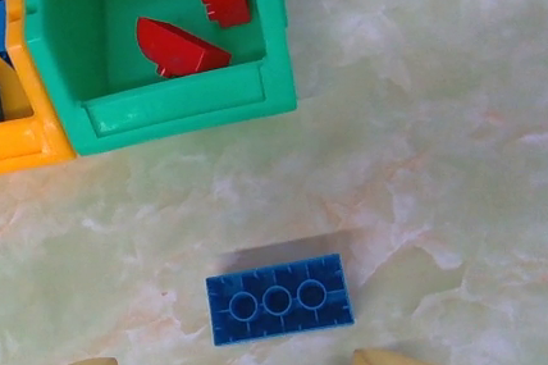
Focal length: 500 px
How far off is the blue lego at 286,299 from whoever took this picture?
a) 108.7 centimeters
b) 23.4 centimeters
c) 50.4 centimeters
b

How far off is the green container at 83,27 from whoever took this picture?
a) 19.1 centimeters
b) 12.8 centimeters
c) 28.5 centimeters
c

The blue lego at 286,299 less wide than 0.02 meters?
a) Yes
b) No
b

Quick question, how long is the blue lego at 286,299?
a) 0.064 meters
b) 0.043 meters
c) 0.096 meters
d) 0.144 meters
a

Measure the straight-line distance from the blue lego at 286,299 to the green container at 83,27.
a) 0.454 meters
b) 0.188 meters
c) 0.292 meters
b

